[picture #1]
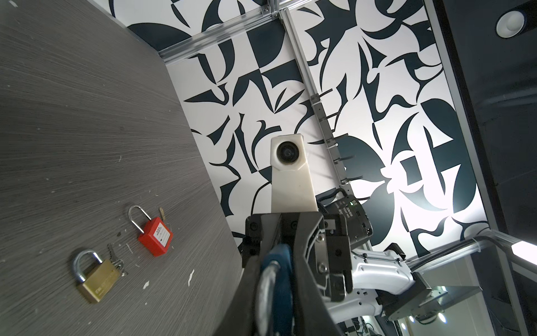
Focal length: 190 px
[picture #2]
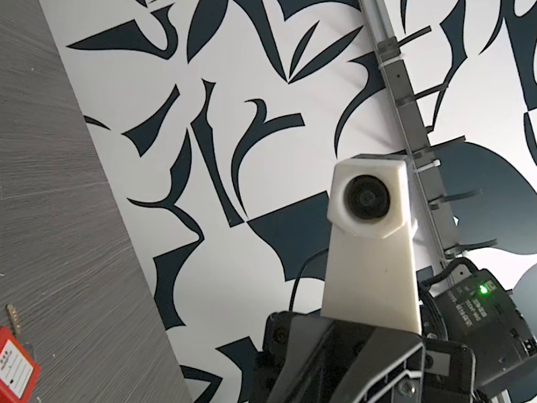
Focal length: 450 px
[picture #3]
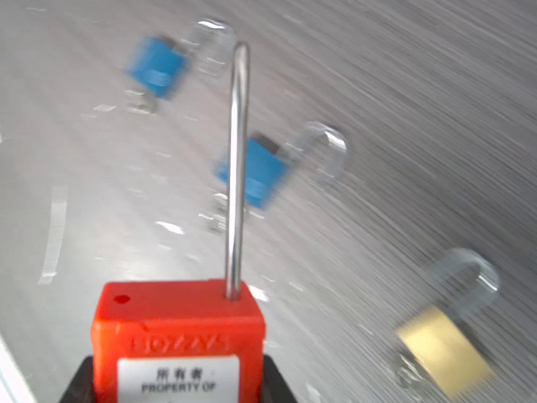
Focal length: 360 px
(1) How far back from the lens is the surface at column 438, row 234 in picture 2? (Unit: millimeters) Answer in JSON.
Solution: {"answer_mm": 690}
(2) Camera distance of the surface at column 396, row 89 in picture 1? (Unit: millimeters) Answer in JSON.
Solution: {"answer_mm": 694}
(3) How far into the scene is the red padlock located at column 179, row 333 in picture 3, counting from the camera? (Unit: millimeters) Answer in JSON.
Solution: {"answer_mm": 77}
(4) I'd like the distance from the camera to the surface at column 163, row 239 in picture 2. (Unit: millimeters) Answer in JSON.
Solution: {"answer_mm": 726}
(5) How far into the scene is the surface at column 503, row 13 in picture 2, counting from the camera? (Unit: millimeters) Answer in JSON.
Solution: {"answer_mm": 674}
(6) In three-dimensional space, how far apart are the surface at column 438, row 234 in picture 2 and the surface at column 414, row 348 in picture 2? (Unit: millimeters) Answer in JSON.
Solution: {"answer_mm": 548}
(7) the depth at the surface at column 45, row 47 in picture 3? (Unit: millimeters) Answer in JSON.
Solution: {"answer_mm": 293}
